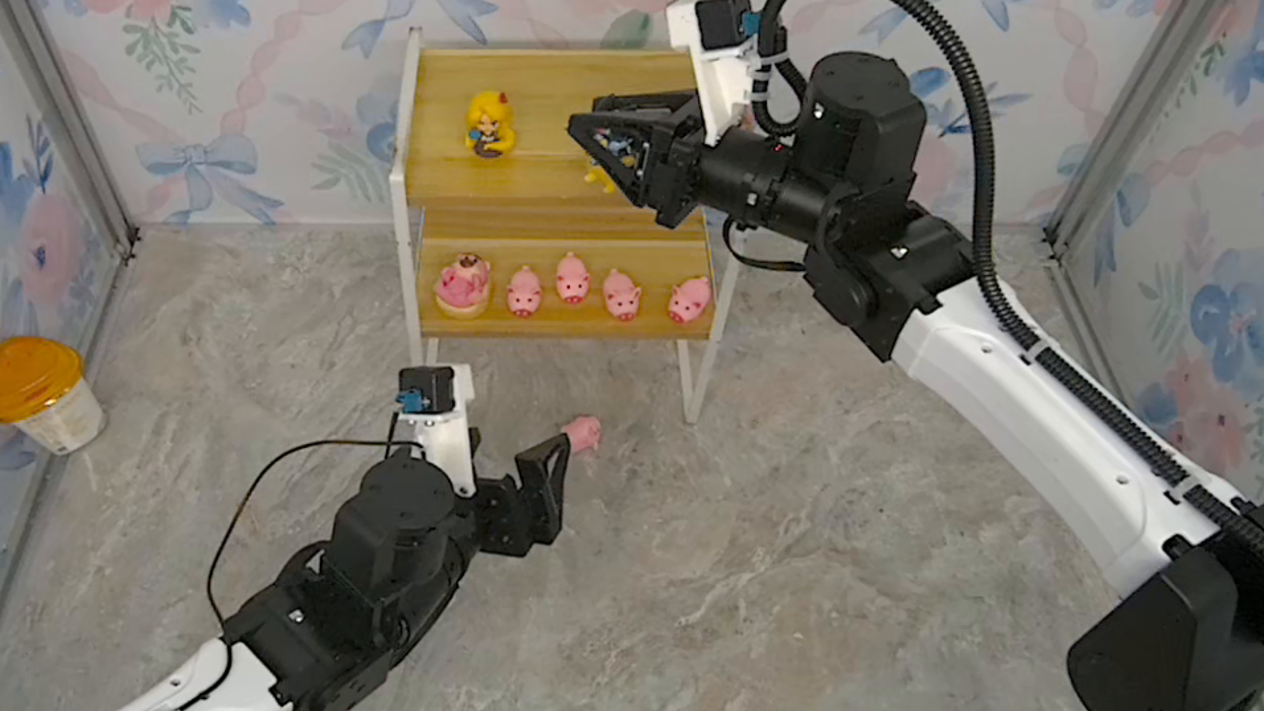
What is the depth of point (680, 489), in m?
1.01
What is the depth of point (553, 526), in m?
0.70
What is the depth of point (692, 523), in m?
0.98
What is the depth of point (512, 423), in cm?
106.4
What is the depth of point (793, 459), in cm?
103.5
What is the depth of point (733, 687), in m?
0.88
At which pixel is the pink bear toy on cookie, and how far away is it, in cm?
(462, 288), 92.4 cm
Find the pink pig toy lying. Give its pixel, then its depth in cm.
(622, 298), 92.8 cm
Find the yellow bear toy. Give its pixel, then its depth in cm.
(489, 111), 78.7 cm
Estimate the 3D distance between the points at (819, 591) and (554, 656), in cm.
26.2
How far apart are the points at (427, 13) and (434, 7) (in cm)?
1.0
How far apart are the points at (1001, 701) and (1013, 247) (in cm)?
58.4
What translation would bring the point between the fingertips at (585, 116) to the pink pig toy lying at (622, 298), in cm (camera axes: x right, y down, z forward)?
4.6, 12.2, 22.0
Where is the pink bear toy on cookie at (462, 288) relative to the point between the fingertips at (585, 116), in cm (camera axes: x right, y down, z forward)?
-10.5, 11.3, 21.6
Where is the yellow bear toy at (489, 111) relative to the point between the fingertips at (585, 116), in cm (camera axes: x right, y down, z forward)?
-7.2, -2.2, 7.9
